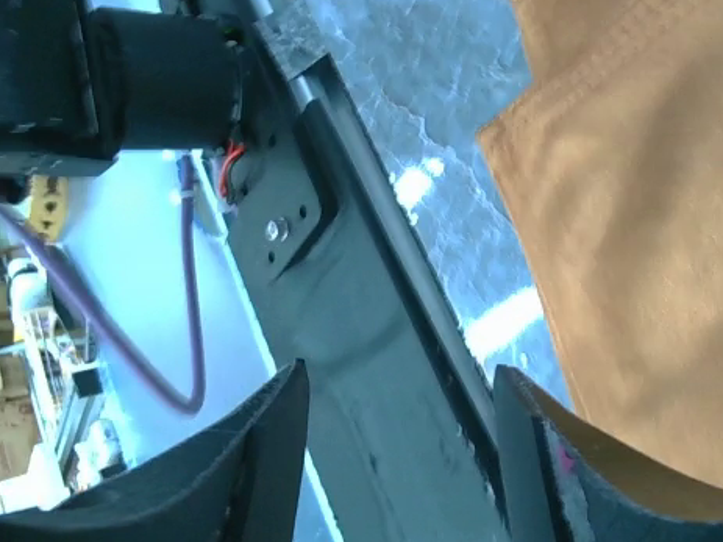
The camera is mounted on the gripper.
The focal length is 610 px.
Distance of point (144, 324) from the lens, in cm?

Point (144, 324) sits about 51.3 cm away.

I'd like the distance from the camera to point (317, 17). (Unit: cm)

Close to 25.9 cm.

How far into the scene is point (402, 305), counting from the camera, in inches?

Roughly 9.4 in.

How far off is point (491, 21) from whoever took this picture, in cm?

18.8 cm, roughly.

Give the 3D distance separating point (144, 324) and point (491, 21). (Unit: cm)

I'd say 40.9 cm.

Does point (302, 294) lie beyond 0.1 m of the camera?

yes

